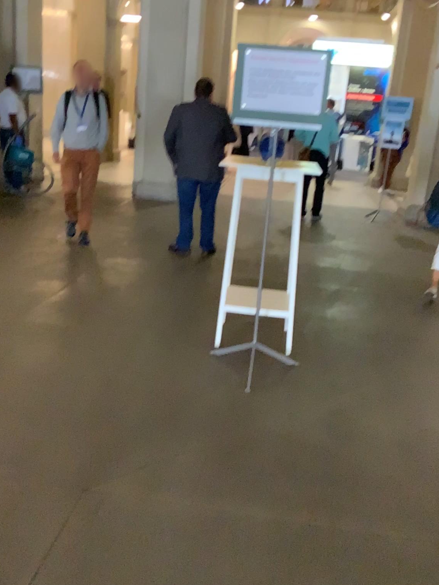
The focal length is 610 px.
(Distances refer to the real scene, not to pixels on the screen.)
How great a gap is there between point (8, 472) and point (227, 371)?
144cm

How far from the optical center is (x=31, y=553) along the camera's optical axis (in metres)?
2.07

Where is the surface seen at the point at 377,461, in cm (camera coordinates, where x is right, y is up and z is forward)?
(72, -76, 278)

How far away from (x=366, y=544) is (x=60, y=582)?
3.53 feet

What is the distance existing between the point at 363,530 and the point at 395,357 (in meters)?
1.86

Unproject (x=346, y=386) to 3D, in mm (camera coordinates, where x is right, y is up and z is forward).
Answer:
(730, -540, 3531)

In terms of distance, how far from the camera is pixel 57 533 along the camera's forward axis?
2.17 meters

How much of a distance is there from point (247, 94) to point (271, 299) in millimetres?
1438

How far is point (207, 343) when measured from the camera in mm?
3988

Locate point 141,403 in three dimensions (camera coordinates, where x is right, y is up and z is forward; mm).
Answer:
(-398, -565, 3122)

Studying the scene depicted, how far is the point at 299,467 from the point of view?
106 inches

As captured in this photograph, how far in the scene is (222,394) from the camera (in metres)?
3.29

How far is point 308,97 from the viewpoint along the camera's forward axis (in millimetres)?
3183

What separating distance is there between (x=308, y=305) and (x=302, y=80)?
213cm

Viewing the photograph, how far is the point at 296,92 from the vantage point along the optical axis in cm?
318

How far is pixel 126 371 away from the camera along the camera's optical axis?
3.46 meters

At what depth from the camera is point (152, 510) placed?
234 cm
